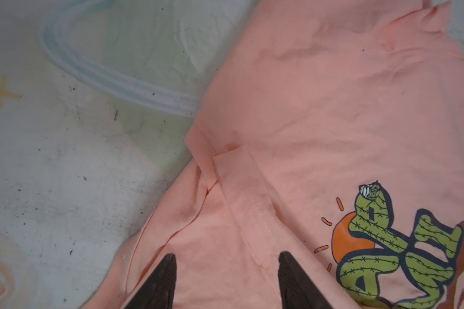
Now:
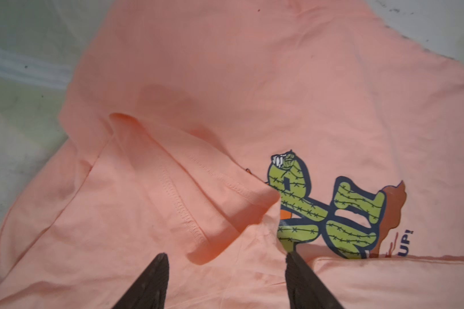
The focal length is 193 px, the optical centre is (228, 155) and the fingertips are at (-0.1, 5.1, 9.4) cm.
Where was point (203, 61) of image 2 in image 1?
[304, 95]
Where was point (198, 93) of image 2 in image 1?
[298, 125]
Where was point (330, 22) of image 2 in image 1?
[423, 62]
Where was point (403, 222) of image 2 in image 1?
out of view
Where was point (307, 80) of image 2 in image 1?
[395, 114]
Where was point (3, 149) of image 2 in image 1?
[128, 168]
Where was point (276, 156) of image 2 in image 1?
[363, 186]
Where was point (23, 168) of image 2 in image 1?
[142, 187]
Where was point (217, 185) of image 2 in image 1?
[308, 211]
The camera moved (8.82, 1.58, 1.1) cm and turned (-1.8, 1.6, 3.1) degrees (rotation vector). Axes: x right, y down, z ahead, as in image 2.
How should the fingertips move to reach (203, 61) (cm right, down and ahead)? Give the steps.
In image 1: (304, 95)
Lens distortion: small
With the camera's turn undone = (304, 95) rotated by (1.8, -1.6, -3.1) degrees = (295, 85)
Shift in x = 295 − 203 = 92 px
Pixels from centre = 295 − 228 = 67 px
Depth = (focal length × move right − pixels from centre × move ahead) ÷ shift = (193 × 8.82 − 67 × 1.1) ÷ 92 = (1702.26 − 73.7) ÷ 92 = 1628.56 ÷ 92 = 17.7 cm
Right of the camera ≈ -2.4 cm
Down from the camera ≈ -8.1 cm
Offset = (right, down, depth) − fingertips = (-2.4, -8.1, 17.7) − (-0.1, 5.1, 9.4) = (-2.3, -13.2, 8.3) cm
If I closed now, would that point be between the fingertips? no
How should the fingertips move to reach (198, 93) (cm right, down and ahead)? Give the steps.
In image 1: (298, 125)
Lens distortion: small
With the camera's turn undone = (298, 125) rotated by (1.8, -1.6, -3.1) degrees = (290, 115)
Shift in x = 290 − 198 = 92 px
Pixels from centre = 290 − 228 = 62 px
Depth = (focal length × move right − pixels from centre × move ahead) ÷ shift = (193 × 8.82 − 62 × 1.1) ÷ 92 = (1702.26 − 68.2) ÷ 92 = 1634.06 ÷ 92 = 17.8 cm
Right of the camera ≈ -2.8 cm
Down from the camera ≈ -5.3 cm
Offset = (right, down, depth) − fingertips = (-2.8, -5.3, 17.8) − (-0.1, 5.1, 9.4) = (-2.7, -10.4, 8.4) cm
If I closed now, would that point be between the fingertips? no
